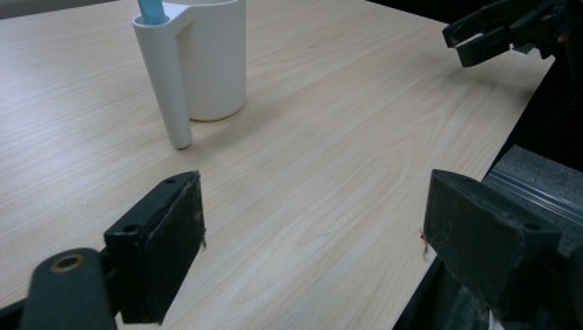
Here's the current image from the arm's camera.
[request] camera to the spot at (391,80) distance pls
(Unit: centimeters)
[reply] approximately 35.1 cm
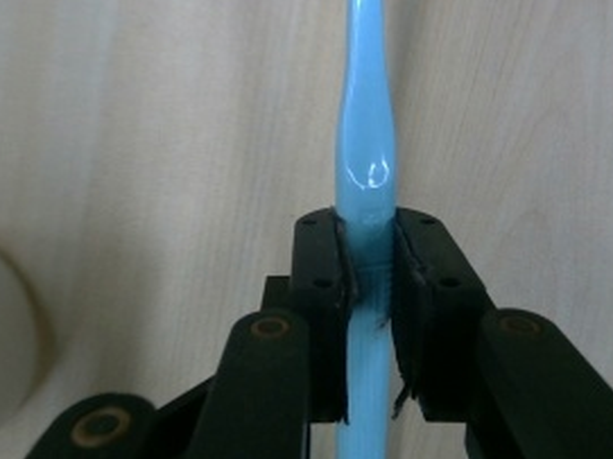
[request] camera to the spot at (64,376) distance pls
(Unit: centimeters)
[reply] approximately 15.2 cm
